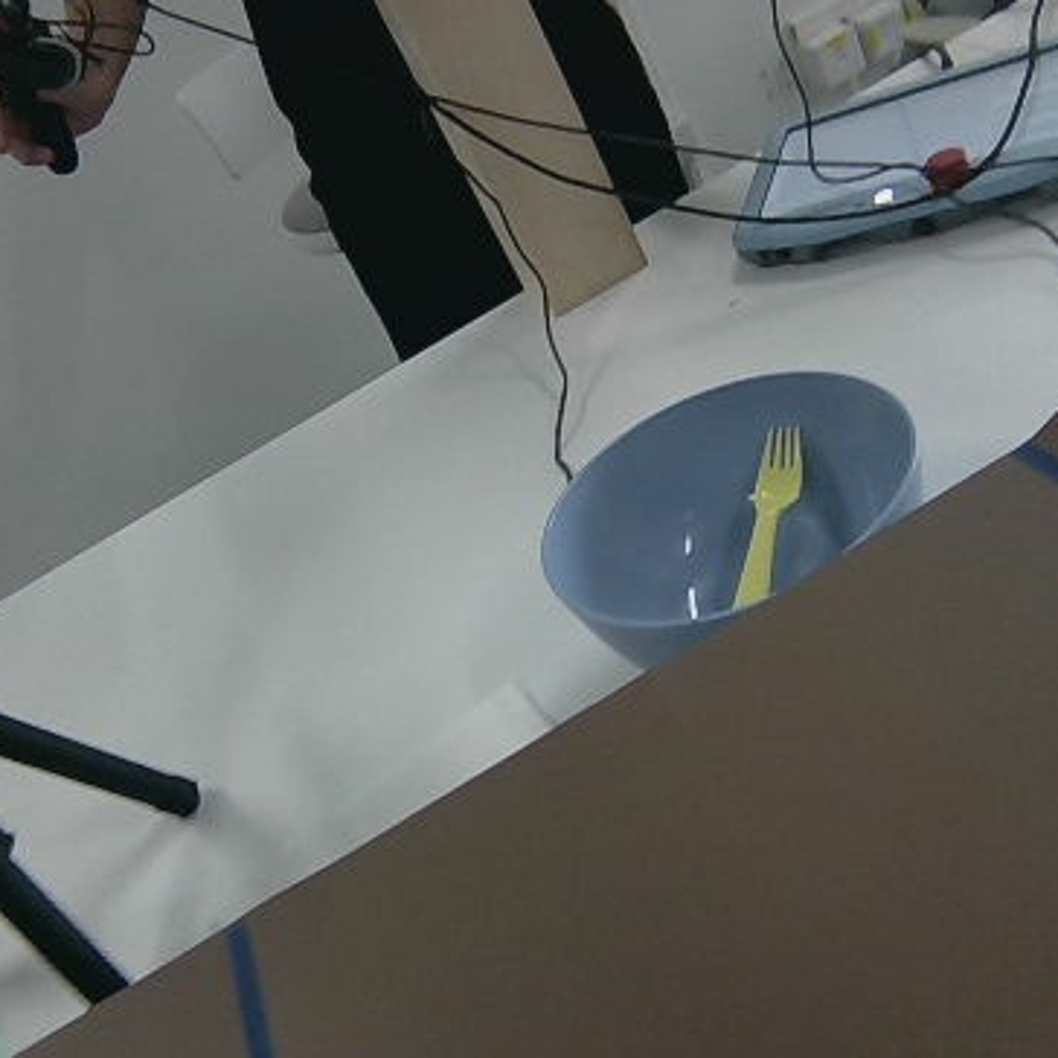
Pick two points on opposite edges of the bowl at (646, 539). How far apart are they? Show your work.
Actual size ~ 19.1 cm
Edge pixels: (561, 597), (895, 397)
Size in the image = sqrt((895 - 561)**2 + (597 - 397)**2) = 389 px
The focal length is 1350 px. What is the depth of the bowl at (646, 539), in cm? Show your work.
Depth = focal length * actual size / size in the image = 1350 * 19.1 / 389 = 66.3 cm
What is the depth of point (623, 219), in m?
1.113
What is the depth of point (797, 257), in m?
1.018
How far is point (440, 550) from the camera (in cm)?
92.6
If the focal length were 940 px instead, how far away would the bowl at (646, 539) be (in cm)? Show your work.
Depth = focal length * actual size / size in the image = 940 * 19.1 / 389 = 46.2 cm
